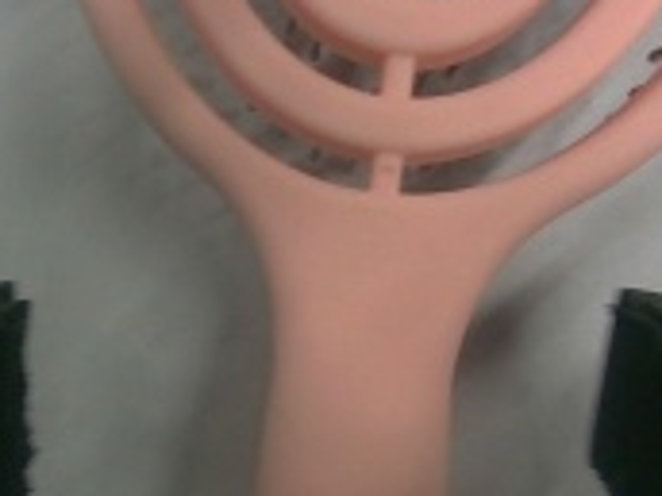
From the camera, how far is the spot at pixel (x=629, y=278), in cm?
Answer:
About 11.6 cm.
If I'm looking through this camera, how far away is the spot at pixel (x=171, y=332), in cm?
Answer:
About 11.4 cm.
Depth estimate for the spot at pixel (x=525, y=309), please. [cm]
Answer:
About 11.5 cm.
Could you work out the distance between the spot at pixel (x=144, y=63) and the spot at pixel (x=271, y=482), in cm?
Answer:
About 4.7 cm.
